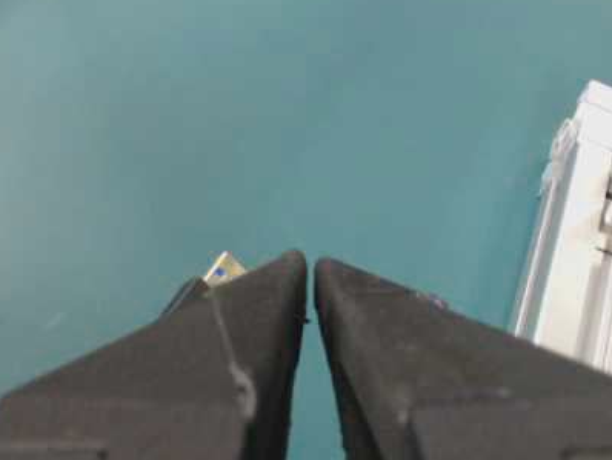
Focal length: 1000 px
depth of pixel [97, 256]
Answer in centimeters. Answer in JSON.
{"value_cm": 26.6}

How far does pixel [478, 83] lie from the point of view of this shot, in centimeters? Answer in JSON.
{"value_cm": 34.9}

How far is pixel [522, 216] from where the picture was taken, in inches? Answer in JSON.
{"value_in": 12.2}

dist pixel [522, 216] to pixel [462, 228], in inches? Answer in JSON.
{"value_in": 0.9}

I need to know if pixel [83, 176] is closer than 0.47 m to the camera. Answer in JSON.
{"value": true}

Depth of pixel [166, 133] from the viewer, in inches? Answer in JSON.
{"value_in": 11.8}

